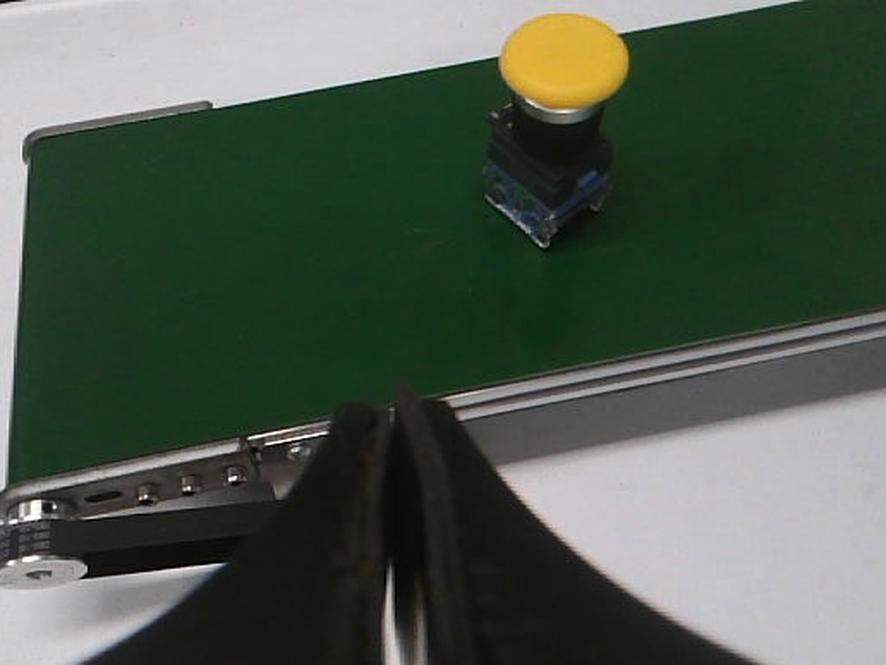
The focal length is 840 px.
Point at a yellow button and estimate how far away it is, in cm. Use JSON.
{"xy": [564, 61], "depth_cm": 24.8}
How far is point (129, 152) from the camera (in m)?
0.346
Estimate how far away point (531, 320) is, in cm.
29.1
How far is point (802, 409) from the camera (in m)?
0.340
